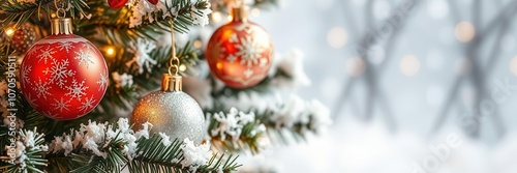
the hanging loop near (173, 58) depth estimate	84.2 cm
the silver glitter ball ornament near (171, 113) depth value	80.6 cm
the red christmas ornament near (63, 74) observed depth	75.7 cm
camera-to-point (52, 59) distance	75.5 cm
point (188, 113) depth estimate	81.1 cm
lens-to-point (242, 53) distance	93.2 cm
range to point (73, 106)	76.6 cm
